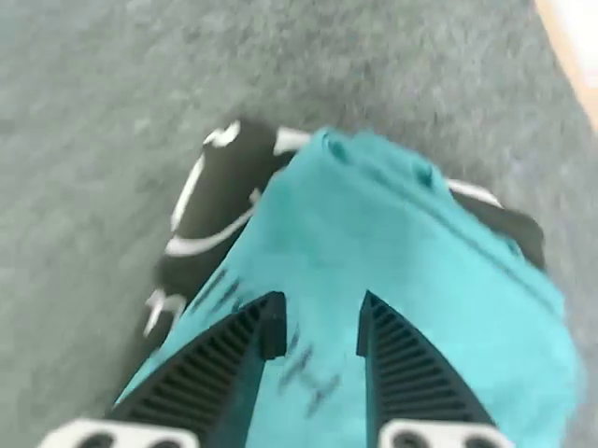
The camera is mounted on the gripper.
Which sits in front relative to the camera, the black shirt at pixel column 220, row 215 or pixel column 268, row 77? The black shirt at pixel column 220, row 215 is nearer.
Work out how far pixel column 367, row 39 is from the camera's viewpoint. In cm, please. It's roughly 20.9 cm from the lens.
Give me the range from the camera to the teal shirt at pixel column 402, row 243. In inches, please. The depth is 5.9 in.
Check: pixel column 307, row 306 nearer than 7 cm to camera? No.
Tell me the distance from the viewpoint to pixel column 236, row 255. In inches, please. Roughly 5.8 in from the viewpoint.
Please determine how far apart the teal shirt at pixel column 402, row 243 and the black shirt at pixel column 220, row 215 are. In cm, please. Straight line: 6.7 cm.
